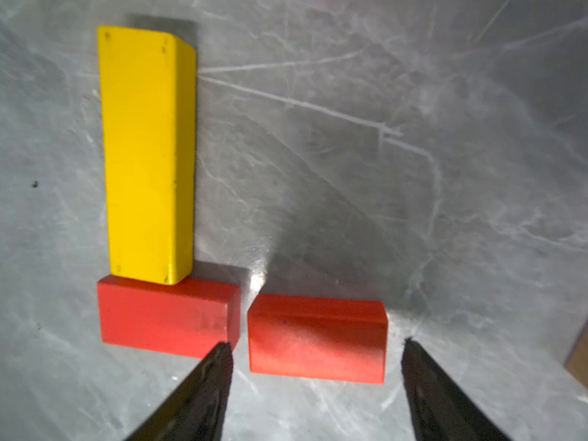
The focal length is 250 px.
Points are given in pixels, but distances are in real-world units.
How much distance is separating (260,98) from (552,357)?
17.1 cm

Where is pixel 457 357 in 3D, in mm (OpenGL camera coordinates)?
(78, -61, -115)

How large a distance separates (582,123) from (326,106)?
98mm

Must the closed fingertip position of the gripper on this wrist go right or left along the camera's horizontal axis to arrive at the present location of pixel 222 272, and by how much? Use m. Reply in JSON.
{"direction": "left", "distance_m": 0.040}

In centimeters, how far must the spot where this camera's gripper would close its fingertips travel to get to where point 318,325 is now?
1.3

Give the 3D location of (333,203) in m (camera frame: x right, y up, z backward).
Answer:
(0.018, 0.007, -0.108)

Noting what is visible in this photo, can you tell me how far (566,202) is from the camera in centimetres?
9.5

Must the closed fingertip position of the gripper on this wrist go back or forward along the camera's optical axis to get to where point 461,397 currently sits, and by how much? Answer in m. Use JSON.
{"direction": "back", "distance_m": 0.030}

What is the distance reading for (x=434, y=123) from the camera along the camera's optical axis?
0.096 metres

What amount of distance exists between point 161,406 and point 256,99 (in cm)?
10.4

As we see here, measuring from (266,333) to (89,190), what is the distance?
0.105 meters

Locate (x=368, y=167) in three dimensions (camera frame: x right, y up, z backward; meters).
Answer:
(0.032, 0.021, -0.103)

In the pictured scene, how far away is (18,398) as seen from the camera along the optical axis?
0.515 ft

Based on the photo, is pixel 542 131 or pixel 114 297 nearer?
pixel 542 131

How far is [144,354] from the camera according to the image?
5.46 inches

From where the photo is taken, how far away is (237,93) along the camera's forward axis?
104mm

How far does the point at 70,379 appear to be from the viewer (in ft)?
0.489

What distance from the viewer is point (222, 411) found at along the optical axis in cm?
9.6

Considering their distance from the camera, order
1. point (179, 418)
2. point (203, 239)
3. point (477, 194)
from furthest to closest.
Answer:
1. point (203, 239)
2. point (477, 194)
3. point (179, 418)

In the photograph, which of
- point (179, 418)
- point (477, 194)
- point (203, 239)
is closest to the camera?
point (179, 418)

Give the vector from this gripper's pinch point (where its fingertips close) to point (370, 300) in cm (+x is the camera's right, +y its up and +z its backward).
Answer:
(3.1, 1.4, -2.0)

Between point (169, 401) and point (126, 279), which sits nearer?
point (169, 401)

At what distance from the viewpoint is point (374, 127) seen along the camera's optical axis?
9.9 cm

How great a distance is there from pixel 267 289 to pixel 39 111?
129 millimetres

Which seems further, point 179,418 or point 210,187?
point 210,187

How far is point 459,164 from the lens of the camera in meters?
0.097

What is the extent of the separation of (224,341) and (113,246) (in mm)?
61
